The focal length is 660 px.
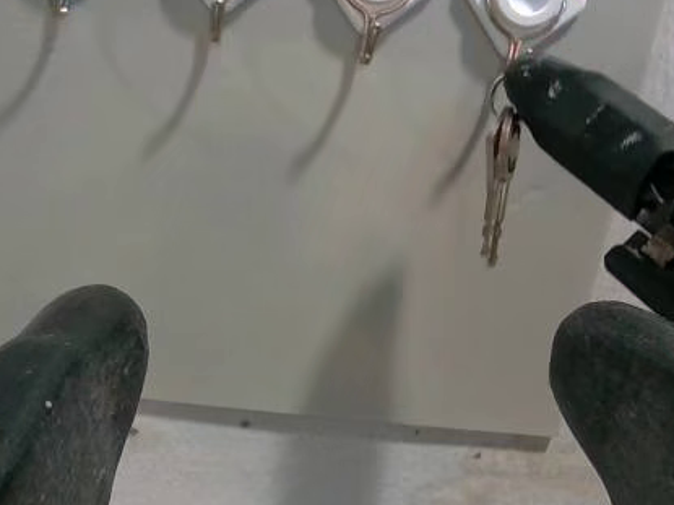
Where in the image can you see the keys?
(496, 187)

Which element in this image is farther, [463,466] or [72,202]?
[463,466]

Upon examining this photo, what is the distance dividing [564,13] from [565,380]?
0.750ft

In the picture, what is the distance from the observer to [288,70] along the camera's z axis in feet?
0.909

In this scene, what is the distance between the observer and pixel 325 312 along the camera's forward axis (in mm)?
301

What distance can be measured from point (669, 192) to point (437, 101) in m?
0.120

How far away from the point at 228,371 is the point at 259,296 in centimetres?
3.9

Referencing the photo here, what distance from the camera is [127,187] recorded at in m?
0.279

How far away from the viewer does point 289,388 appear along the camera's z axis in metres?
0.308

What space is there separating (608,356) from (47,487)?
71mm

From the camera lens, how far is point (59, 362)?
2.74 inches

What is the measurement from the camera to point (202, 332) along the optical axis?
0.296m

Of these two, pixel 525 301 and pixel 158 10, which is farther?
pixel 525 301

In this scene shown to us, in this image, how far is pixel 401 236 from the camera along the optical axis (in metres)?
0.298

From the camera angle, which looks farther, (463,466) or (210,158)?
(463,466)

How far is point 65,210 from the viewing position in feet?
0.912

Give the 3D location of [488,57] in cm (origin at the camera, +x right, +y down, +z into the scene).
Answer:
(6.4, -8.3, 28.7)

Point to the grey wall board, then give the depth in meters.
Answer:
(267, 255), 0.292 meters

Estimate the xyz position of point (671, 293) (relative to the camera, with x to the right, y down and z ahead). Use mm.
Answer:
(94, 12, 189)
